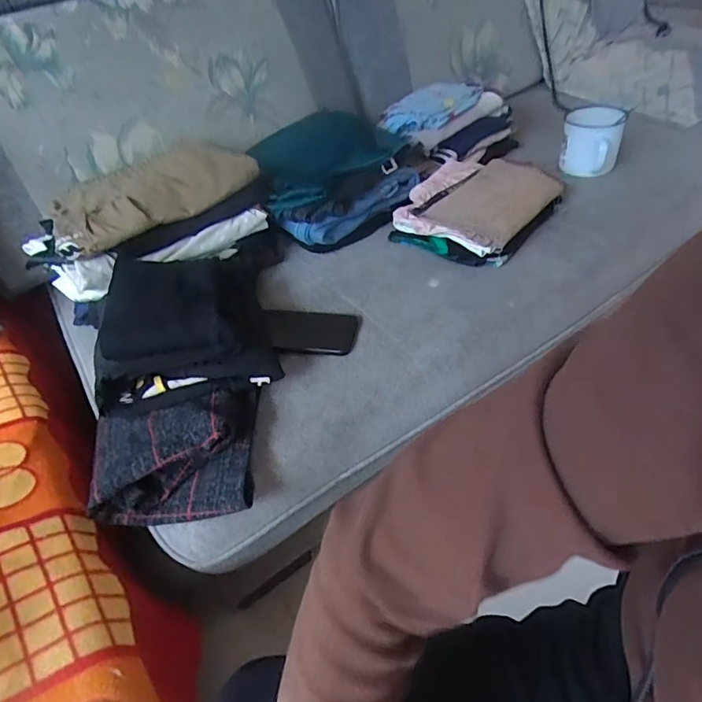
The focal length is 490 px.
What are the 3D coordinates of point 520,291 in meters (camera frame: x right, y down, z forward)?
(0.256, -0.090, 0.733)

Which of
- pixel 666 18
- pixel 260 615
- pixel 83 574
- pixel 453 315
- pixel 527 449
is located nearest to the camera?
pixel 527 449

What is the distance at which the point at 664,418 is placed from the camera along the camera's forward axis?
0.168m

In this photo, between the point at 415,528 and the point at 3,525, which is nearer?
the point at 415,528

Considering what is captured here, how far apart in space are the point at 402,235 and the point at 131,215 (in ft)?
1.437

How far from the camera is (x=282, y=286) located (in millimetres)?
797

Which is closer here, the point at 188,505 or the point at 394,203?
the point at 188,505

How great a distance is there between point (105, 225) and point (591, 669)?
0.758m

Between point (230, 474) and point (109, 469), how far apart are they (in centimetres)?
13.0

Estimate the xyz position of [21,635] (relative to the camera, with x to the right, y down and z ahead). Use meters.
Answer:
(-0.297, 0.256, 0.438)

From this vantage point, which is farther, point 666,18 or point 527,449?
point 666,18

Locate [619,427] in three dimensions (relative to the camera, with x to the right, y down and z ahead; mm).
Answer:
(98, 28, 177)

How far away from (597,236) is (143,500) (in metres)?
0.770

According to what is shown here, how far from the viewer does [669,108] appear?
3.546ft

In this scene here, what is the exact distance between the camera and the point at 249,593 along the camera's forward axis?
79.9 centimetres

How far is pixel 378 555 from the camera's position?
9.73 inches

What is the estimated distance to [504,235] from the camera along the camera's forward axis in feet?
2.419

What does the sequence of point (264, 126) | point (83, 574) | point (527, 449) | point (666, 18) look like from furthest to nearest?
point (666, 18), point (264, 126), point (83, 574), point (527, 449)

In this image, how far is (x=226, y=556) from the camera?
1.870 ft

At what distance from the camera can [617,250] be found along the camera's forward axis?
2.567 feet

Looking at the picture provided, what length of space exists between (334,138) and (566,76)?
76.6 cm

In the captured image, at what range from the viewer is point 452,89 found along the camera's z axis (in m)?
1.040

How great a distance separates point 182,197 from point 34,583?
559 mm
